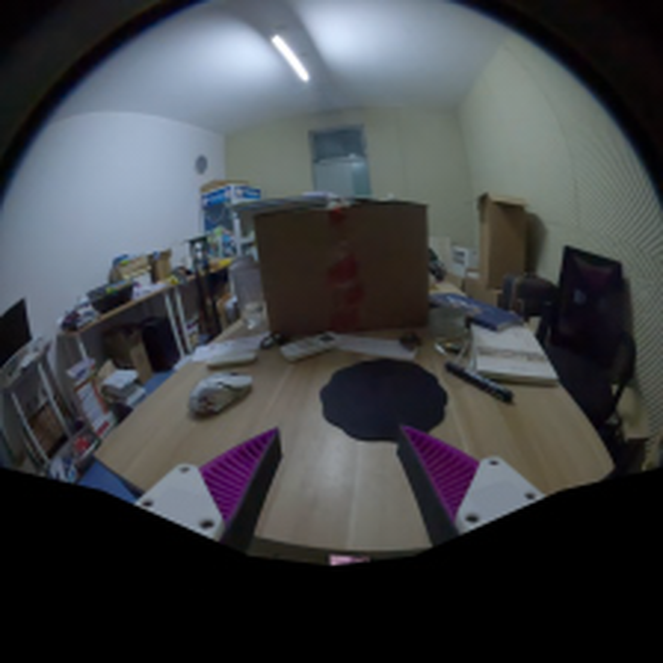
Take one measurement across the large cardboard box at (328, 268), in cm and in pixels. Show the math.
Physical size: about 40.4 cm
Endpoints: (261, 273), (427, 262)
Apparent size = sqrt((427 - 261)^2 + (273 - 262)^2) = 166 px
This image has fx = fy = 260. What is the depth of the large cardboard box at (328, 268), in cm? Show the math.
Distance from the camera = focal length * physical size / apparent size = 260 * 40.4 / 166 = 63.3 cm
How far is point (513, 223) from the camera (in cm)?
160.7
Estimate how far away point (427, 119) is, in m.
2.809
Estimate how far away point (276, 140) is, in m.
3.354
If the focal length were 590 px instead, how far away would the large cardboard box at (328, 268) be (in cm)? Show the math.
Distance from the camera = focal length * physical size / apparent size = 590 * 40.4 / 166 = 143.6 cm
